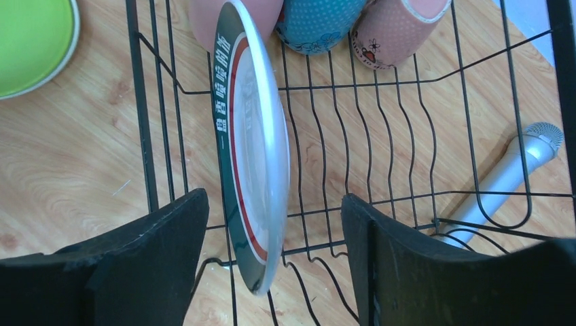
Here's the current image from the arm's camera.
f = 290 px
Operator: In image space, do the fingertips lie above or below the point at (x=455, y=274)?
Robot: In the frame, the fingertips are above the point at (x=455, y=274).
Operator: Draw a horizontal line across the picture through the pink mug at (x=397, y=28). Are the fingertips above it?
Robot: No.
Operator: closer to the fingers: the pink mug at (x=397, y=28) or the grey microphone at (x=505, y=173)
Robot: The pink mug is the nearer one.
